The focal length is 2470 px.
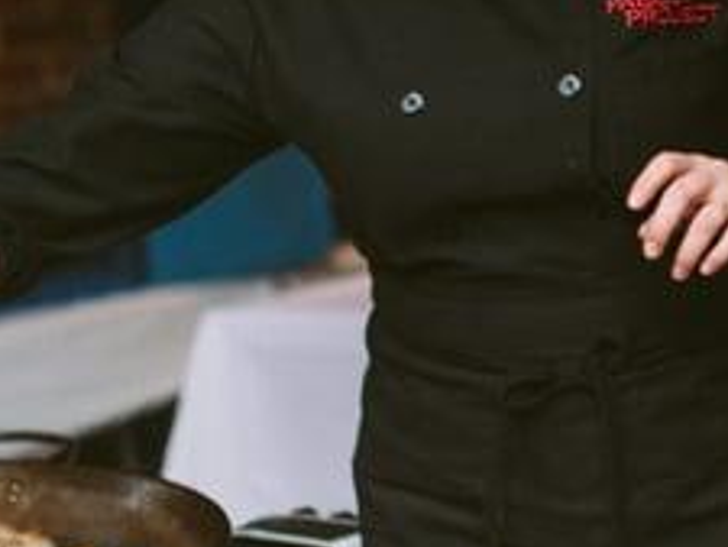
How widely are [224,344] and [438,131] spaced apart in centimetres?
168

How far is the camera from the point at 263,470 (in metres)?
4.11

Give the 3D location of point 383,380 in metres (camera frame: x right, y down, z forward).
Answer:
(0.02, 0.12, 2.68)

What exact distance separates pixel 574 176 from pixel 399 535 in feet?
1.49

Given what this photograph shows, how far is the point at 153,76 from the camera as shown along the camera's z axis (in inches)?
104

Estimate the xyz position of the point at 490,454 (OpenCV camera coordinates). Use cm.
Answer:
(13, 19, 255)

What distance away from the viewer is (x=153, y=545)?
2816mm

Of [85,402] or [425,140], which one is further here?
[85,402]

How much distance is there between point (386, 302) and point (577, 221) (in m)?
0.26

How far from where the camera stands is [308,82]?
2.55 meters

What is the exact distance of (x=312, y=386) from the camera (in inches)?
158

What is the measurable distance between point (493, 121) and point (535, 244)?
13 cm

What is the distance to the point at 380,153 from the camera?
2.51m

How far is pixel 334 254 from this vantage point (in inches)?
200

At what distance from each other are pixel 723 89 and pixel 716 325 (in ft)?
0.79

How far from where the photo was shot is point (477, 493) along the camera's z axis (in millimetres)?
2565

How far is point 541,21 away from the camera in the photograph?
2.49 metres

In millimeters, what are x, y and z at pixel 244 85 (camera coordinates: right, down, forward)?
(-126, -199, 2639)

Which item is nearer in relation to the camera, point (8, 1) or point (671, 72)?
point (671, 72)

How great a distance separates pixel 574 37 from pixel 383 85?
7.9 inches
